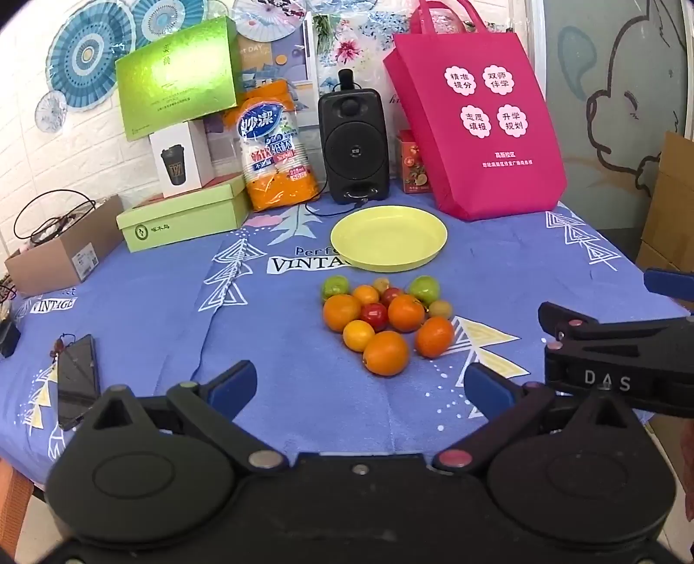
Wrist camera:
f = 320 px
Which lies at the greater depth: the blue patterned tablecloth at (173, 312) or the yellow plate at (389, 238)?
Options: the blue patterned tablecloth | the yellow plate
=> the yellow plate
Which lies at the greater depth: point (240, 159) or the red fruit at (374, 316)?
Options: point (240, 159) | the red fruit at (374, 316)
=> point (240, 159)
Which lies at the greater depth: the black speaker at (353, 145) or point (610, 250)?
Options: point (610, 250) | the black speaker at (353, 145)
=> the black speaker at (353, 145)
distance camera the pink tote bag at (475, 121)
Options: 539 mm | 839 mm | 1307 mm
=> 539 mm
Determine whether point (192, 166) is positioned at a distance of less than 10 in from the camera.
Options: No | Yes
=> No
